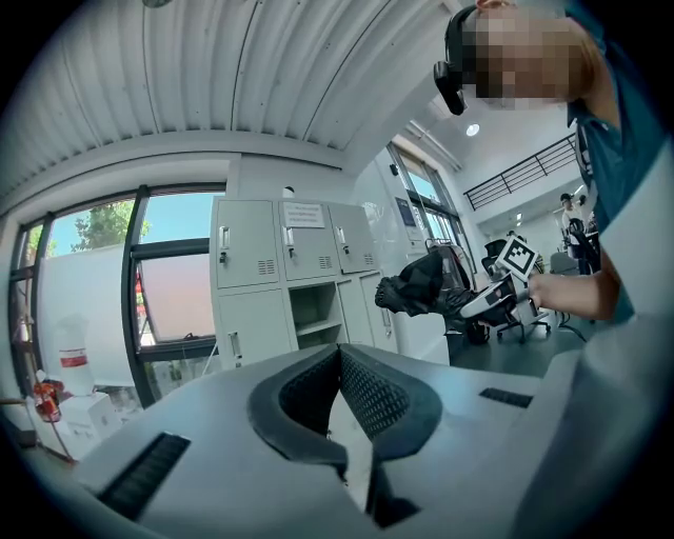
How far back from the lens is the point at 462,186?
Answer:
Around 479.8 centimeters.
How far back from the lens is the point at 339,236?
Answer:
Around 90.9 centimeters.
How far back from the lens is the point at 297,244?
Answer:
Around 78.1 centimeters.
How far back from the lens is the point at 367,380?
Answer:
Around 7.7 centimeters.
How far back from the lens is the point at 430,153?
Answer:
Around 411.3 centimeters.
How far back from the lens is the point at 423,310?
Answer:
Around 30.2 centimeters.
